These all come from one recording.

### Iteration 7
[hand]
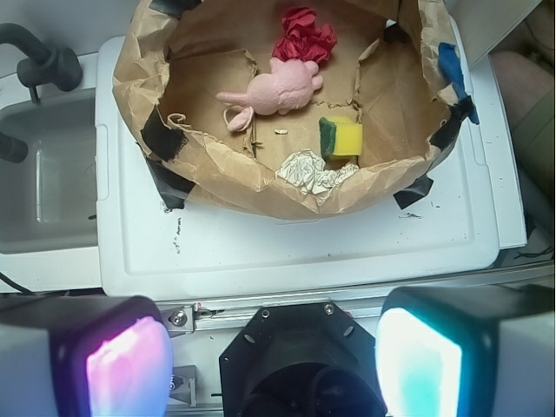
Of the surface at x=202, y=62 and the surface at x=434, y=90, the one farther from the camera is the surface at x=202, y=62.
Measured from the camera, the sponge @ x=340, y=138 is 23.4 centimetres away.
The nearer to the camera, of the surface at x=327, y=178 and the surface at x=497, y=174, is the surface at x=327, y=178.

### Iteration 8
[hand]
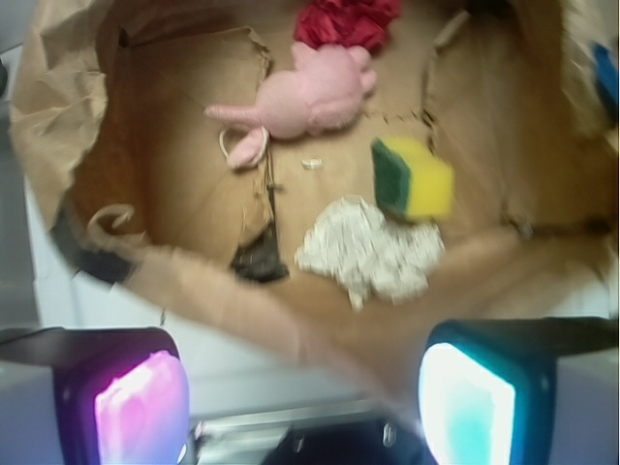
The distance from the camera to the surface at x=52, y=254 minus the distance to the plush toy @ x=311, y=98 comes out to 3.2 centimetres.
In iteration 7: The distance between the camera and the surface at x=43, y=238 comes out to 30.2 centimetres.
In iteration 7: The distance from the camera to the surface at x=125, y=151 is 29.6 centimetres.
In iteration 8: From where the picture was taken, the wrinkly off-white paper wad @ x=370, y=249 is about 15.7 centimetres away.
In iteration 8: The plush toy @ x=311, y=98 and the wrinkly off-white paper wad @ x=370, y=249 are 8.8 centimetres apart.
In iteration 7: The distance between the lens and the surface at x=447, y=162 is 28.9 centimetres.
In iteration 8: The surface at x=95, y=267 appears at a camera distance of 8.8 centimetres.
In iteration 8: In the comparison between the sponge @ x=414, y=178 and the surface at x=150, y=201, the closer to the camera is the sponge @ x=414, y=178.
